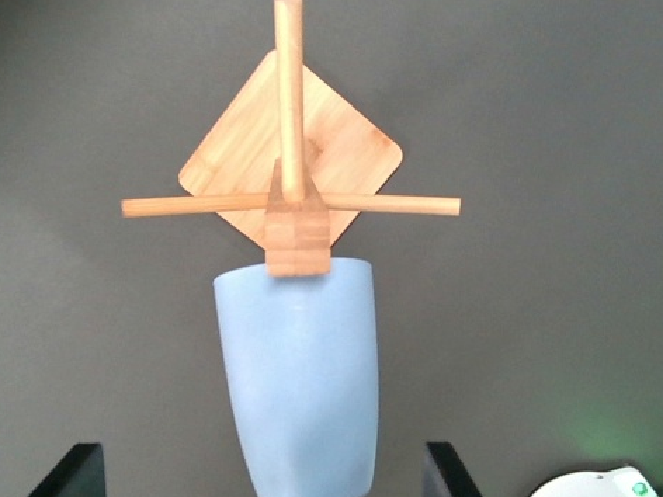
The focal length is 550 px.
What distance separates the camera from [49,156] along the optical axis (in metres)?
0.514

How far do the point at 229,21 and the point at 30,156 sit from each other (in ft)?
0.764

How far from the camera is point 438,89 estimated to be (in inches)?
21.16

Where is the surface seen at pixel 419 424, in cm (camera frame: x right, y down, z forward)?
(9.8, 19.9, 61.5)

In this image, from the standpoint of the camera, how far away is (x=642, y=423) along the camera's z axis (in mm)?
638

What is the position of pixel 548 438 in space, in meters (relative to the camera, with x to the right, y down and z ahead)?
(0.248, 0.219, 0.633)

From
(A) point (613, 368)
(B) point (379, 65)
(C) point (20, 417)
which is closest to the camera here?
(B) point (379, 65)

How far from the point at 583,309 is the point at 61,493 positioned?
586 mm

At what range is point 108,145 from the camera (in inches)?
20.37

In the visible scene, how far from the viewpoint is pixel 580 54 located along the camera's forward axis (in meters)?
0.543

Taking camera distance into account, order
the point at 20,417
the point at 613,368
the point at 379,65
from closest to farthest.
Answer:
1. the point at 379,65
2. the point at 20,417
3. the point at 613,368

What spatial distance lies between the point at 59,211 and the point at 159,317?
0.483ft

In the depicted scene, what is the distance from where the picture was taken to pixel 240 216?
1.762 ft

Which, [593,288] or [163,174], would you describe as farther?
[593,288]

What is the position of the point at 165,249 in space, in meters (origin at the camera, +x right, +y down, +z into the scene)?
(-0.170, 0.001, 0.545)

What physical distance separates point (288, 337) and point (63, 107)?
40.6cm

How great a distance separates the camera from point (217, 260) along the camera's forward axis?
0.552m

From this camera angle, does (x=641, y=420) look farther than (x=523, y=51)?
Yes

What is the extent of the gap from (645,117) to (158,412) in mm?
589

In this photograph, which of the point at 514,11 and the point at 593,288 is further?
the point at 593,288

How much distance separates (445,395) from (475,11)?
0.394 metres

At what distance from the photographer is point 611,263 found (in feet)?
1.943

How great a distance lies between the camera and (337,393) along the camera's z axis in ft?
0.751
